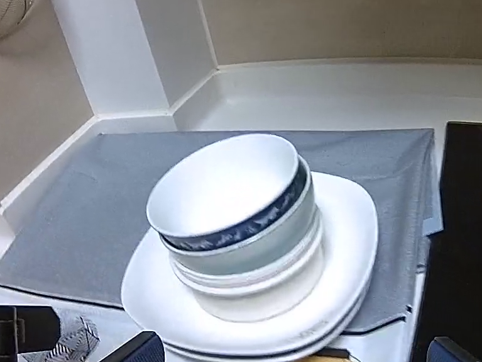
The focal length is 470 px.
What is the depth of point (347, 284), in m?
0.37
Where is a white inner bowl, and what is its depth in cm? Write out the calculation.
Position in the image: (232, 179)
Edges: (148, 219), (295, 150)
Size in the image = √((295 - 148)² + (219 - 150)²) = 162 px
Real size ≈ 12.3 cm
Depth = focal length × real size / size in the image = 470 × 12.3 / 162 = 35.7 cm
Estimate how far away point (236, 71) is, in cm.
76.6
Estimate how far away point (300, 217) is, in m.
0.34
